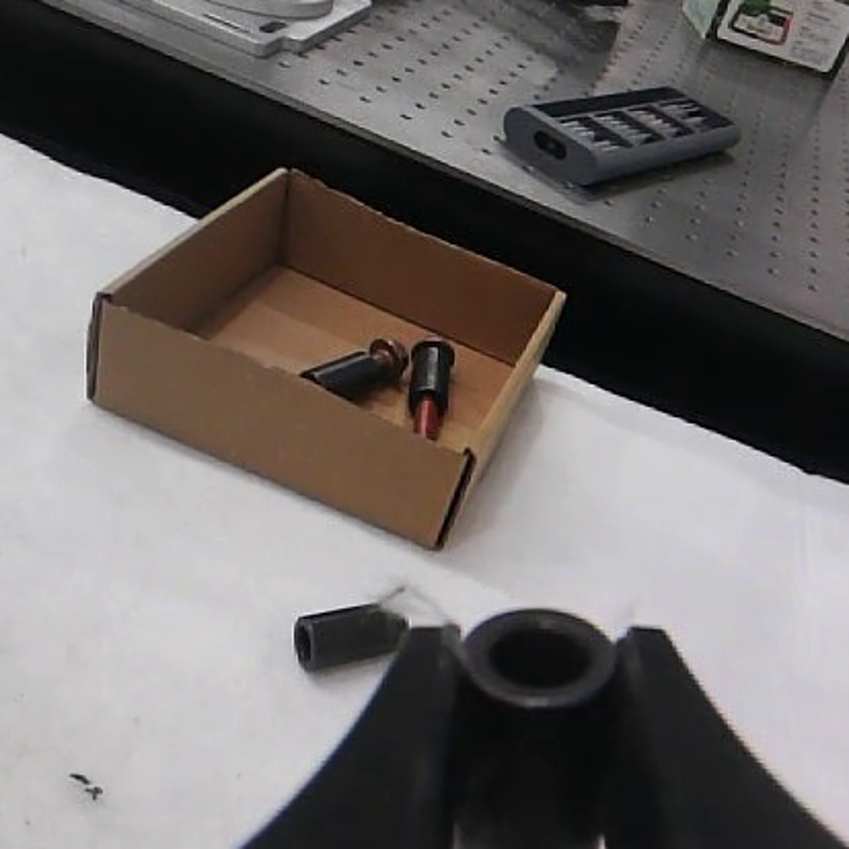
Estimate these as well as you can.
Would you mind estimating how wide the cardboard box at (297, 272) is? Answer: 15.4 cm.
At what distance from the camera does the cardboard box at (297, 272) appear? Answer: 51.4 cm.
